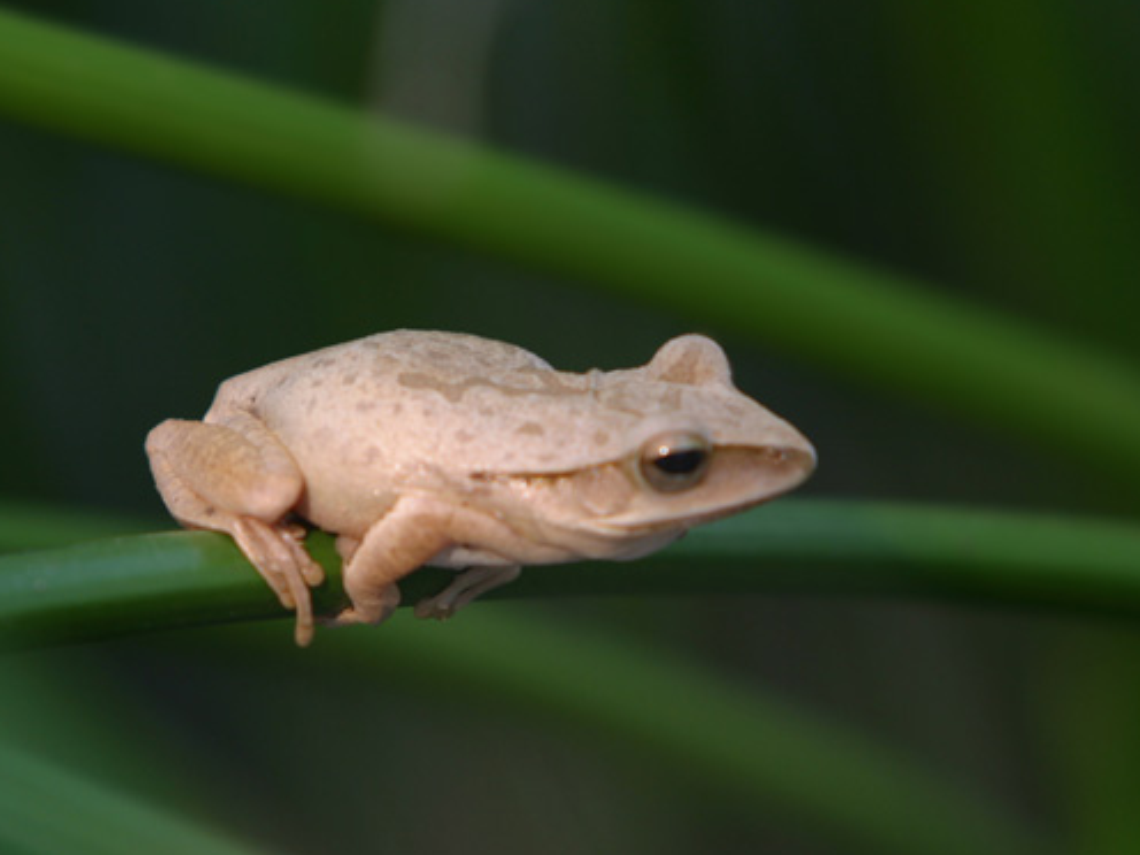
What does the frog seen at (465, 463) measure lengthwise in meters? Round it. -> Around 0.05m long.
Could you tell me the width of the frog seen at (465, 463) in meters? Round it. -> The frog seen at (465, 463): about 0.02m.
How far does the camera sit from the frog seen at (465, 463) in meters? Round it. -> 0.15m, roughly.
